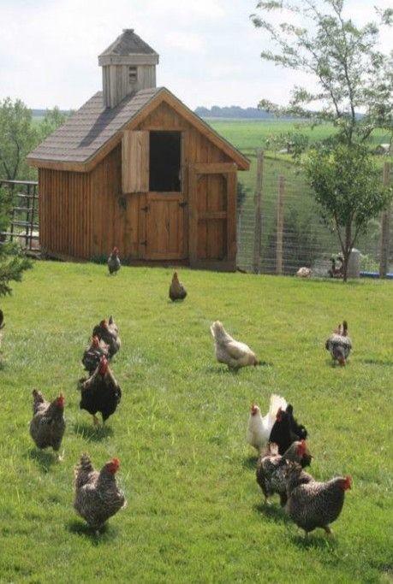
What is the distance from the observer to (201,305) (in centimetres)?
2353

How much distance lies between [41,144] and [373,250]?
1442 cm

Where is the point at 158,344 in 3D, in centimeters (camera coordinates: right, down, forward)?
(-61, 85, 1864)

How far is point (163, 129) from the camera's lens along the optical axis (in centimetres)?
3344

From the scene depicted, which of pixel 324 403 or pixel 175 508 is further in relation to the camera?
pixel 324 403

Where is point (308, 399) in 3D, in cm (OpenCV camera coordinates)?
(147, 141, 1503)

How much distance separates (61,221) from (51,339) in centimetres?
1676

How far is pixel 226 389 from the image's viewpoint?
15336 mm

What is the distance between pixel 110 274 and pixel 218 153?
23.6 feet

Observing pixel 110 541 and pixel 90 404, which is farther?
pixel 90 404

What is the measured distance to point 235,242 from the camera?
3478 cm

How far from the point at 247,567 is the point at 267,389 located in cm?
628

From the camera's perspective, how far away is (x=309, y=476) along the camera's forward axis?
32.8 feet

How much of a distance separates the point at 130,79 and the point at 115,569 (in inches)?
1122

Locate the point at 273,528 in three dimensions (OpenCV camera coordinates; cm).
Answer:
(67, 206, 999)

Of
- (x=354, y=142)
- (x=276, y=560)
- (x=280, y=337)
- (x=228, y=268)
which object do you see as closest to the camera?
(x=276, y=560)

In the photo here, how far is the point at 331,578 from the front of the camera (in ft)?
29.8

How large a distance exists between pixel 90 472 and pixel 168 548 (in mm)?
977

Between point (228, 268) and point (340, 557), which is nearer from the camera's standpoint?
point (340, 557)

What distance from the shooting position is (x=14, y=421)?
1320 cm

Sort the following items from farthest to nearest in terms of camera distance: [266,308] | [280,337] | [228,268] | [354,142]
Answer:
[354,142], [228,268], [266,308], [280,337]

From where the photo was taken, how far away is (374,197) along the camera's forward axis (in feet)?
103

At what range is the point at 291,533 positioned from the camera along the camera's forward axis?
9938 mm
